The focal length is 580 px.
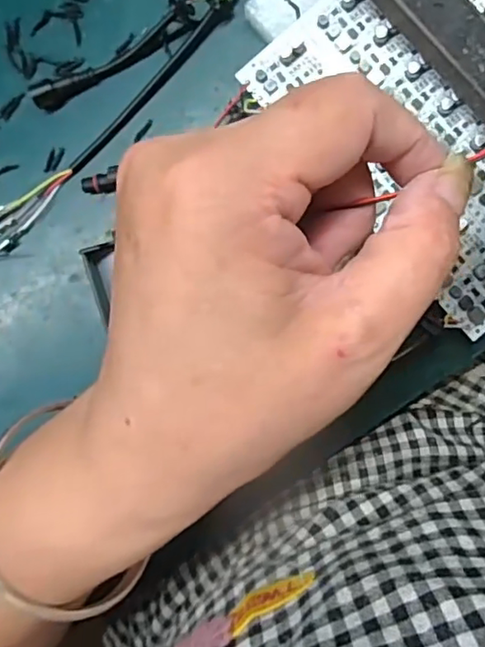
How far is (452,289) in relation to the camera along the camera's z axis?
271 mm

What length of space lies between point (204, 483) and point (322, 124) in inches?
3.43

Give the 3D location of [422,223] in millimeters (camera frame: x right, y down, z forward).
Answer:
(43, -24, 133)

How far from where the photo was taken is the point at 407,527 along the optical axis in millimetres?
231

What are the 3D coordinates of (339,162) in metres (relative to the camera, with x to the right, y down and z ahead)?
(0.022, -0.036, 0.124)

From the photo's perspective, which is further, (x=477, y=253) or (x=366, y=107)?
(x=477, y=253)

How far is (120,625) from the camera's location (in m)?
0.382

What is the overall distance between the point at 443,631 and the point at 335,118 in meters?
0.157

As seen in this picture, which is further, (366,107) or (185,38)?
(185,38)

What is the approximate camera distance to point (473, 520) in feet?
0.749

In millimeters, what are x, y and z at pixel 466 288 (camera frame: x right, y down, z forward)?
(109, -17, 270)

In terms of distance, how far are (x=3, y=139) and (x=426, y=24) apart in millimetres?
221

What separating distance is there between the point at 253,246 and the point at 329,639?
0.462 ft

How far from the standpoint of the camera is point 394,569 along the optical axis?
20.9 cm

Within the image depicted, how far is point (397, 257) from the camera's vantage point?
13.1cm

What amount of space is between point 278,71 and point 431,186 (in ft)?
0.529

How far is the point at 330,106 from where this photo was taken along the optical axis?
0.119m

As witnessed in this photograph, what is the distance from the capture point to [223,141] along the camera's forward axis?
0.392ft

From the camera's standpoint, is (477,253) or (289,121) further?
(477,253)

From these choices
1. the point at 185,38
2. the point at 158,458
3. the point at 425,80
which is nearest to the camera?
the point at 158,458

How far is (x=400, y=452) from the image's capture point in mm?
313

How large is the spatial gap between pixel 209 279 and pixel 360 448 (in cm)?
22.5

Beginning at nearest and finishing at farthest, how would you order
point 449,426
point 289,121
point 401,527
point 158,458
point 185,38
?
point 289,121 < point 158,458 < point 401,527 < point 185,38 < point 449,426
